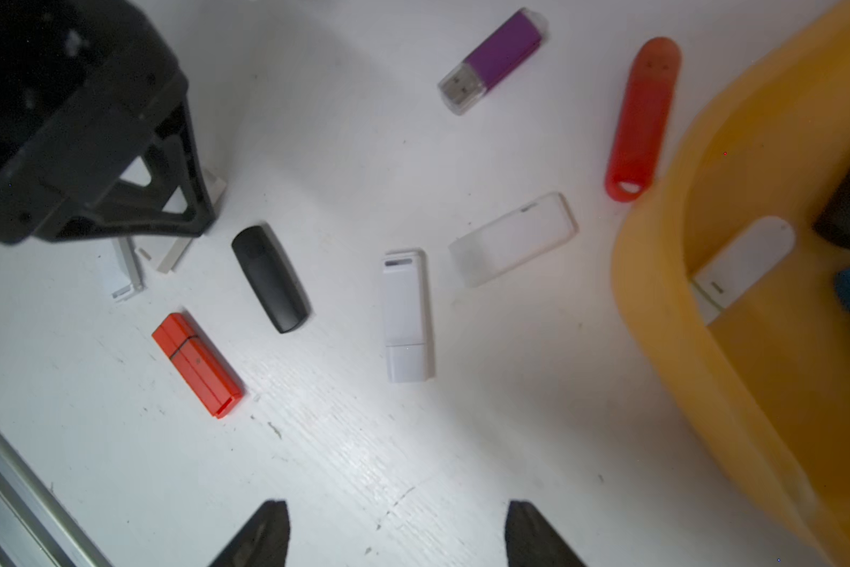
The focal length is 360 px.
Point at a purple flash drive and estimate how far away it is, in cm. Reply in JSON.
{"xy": [517, 39], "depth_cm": 15.8}
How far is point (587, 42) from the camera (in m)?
0.16
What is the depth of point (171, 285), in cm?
18.8
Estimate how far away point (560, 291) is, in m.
0.16
